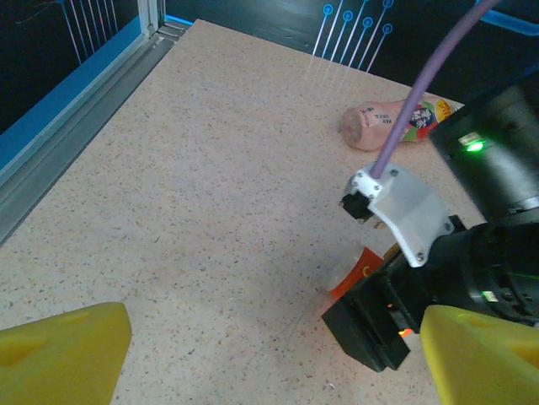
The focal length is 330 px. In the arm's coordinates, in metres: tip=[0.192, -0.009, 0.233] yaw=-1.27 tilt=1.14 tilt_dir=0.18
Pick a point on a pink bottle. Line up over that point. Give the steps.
Pink bottle: at (367, 122)
Where the gripper would land: (211, 404)
Gap right in the picture ≈ 0.175 m
Gap up in the picture ≈ 0.336 m
Picture right, in the arm's axes = (cos(yaw), sin(yaw)) = (cos(-1.27), sin(-1.27)) = (0.296, -0.955)
Picture up, in the arm's axes = (-sin(yaw), cos(yaw)) = (0.955, 0.296)
Move = gap right × picture right + gap up × picture up = 0.175 × (0.296, -0.955) + 0.336 × (0.955, 0.296) = (0.373, -0.068) m
Target = tip + move = (0.192, -0.009) + (0.373, -0.068) = (0.565, -0.077) m
Length of the move = √(0.373² + (-0.068)²) = 0.379 m
Lined up before moving (within 0.02 m)? 0.379 ≥ 0.02, so no
